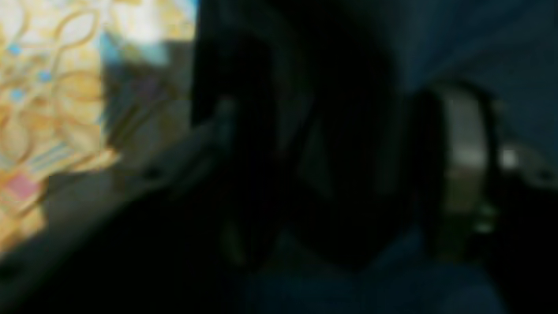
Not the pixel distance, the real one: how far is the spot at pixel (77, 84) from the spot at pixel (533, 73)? about 12.8cm
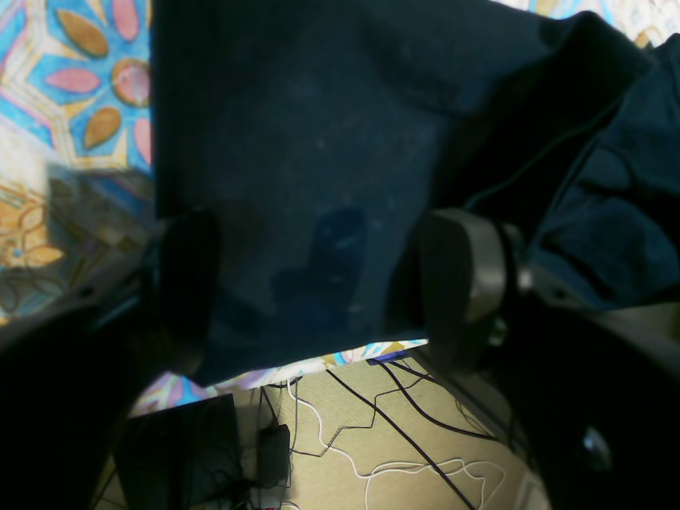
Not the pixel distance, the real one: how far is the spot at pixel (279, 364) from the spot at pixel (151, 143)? about 10.8cm
